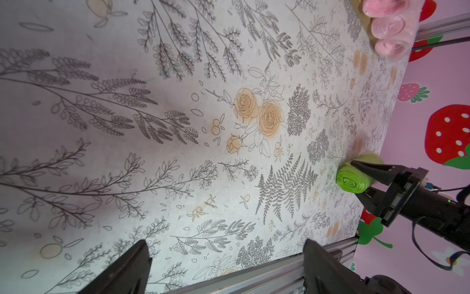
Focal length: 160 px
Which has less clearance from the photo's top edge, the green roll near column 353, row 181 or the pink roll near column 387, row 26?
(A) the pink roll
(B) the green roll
A
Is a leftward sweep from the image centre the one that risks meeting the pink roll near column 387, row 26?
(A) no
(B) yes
A
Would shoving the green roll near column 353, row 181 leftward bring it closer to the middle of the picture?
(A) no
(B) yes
B
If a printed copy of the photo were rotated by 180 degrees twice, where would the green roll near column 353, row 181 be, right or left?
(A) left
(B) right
B
